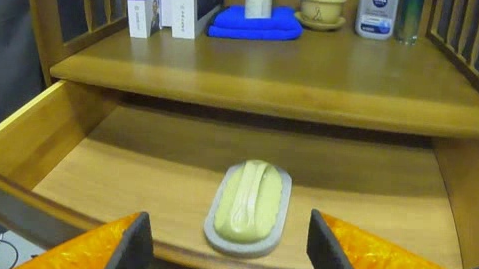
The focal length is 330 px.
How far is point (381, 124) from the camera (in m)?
0.278
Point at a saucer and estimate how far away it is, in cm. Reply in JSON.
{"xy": [331, 28], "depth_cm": 50.8}
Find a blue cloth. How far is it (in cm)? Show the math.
Location: (233, 25)
Endpoints: (212, 21), (299, 23)
Apparent size = sqrt((299 - 212)**2 + (23 - 21)**2) = 87 px
True size ~ 12.6 cm
Distance from the camera = focal length * true size / apparent size = 330 * 12.6 / 87 = 47.8 cm
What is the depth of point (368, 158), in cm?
39.9
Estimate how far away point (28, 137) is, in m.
0.309
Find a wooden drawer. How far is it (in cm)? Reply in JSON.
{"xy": [104, 153], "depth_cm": 38.9}
